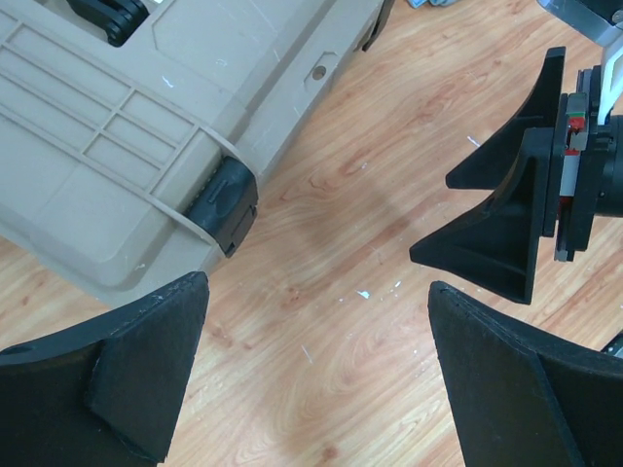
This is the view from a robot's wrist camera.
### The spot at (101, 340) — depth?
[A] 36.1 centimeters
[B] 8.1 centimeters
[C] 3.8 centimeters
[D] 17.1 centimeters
B

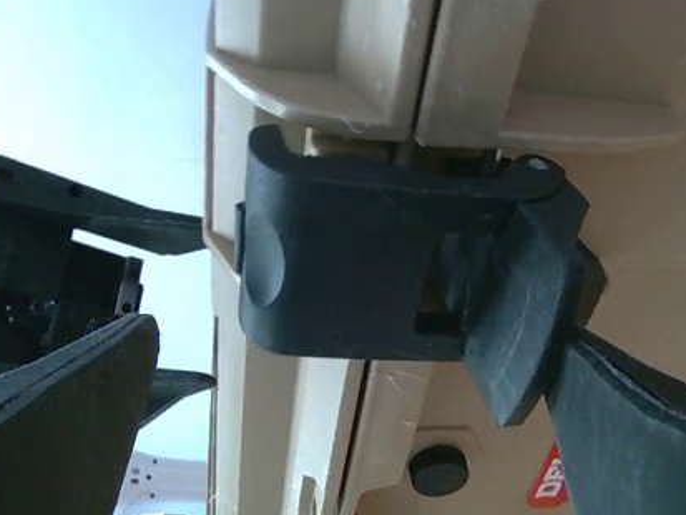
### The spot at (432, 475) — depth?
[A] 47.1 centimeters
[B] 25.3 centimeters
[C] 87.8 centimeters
B

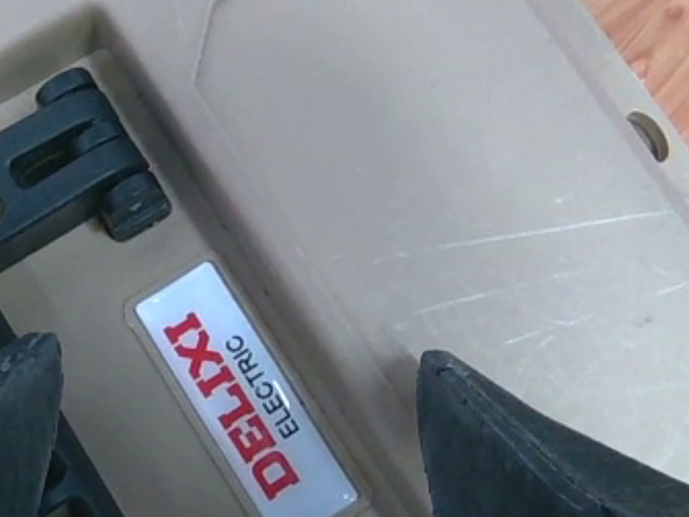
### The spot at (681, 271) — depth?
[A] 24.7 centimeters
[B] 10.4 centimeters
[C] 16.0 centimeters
C

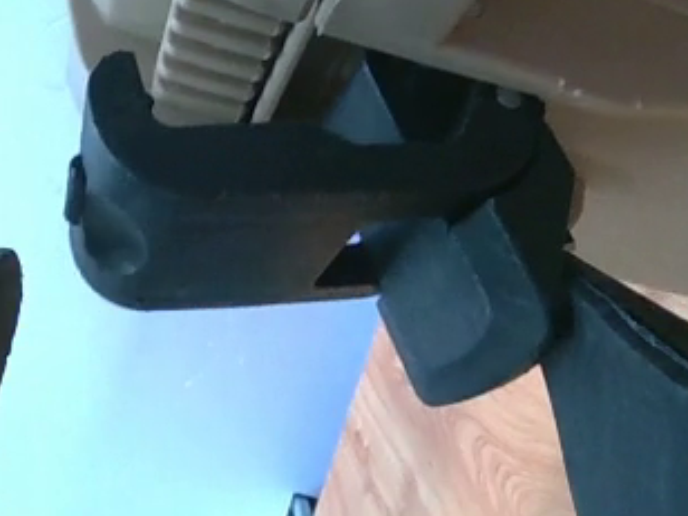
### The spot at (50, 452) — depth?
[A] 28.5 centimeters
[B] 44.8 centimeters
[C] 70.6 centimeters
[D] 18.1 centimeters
C

